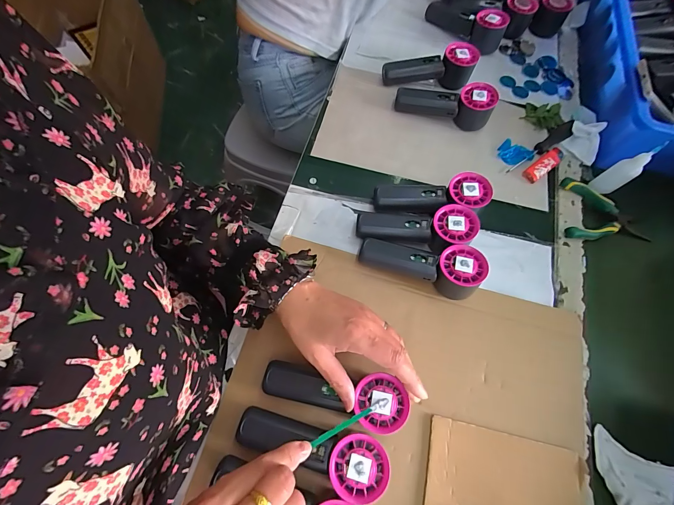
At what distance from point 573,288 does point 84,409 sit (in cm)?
54.4

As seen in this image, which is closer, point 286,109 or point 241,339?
point 241,339

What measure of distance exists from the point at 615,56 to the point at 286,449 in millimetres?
771

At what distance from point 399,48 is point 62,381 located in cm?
68.8

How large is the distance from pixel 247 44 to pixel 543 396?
75.1cm

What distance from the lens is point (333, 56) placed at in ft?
2.06

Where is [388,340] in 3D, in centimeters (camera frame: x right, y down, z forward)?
(5.1, 8.7, 31.9)

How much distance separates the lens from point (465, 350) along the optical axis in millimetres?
412

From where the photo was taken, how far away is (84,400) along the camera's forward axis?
0.17 metres

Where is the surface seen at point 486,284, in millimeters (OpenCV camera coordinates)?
(204, 43, 440)

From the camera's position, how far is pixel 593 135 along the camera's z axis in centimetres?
53.2

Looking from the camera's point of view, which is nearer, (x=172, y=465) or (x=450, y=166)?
(x=172, y=465)

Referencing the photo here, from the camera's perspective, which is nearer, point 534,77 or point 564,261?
point 564,261

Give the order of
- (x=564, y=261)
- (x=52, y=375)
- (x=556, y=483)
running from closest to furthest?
(x=52, y=375), (x=556, y=483), (x=564, y=261)

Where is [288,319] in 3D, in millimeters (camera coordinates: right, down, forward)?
(-48, 67, 323)

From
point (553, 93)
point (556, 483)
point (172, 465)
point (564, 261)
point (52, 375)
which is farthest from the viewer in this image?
point (553, 93)

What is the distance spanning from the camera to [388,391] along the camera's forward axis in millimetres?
332

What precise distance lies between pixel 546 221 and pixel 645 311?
13.11 inches

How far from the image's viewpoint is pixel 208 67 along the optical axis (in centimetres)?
156.7

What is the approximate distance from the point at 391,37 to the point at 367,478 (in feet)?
2.43

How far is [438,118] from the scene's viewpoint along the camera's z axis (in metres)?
0.54

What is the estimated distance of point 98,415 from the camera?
176 mm

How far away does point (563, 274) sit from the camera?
1.503ft
